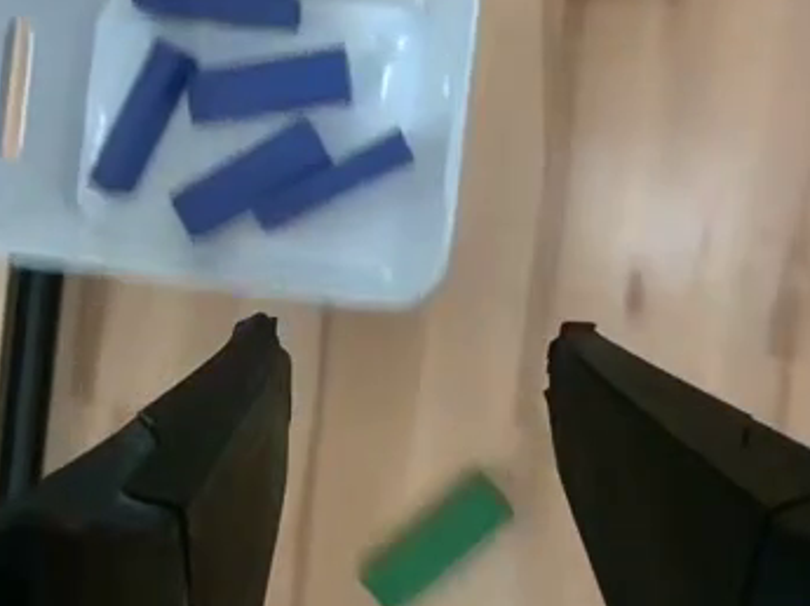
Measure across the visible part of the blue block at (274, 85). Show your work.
Real size: about 7.5 cm
Endpoints: (190, 98), (347, 74)
Size in pixels = sqrt((347 - 190)^2 + (98 - 74)^2) = 159 px
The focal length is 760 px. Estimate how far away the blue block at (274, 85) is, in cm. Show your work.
Distance from the camera = focal length * real size / size in pixels = 760 * 7.5 / 159 = 35.8 cm
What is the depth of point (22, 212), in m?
0.326
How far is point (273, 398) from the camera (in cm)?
8.8
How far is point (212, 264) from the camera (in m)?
0.332
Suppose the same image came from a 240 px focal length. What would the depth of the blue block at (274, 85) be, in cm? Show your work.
Distance from the camera = focal length * real size / size in pixels = 240 * 7.5 / 159 = 11.3 cm
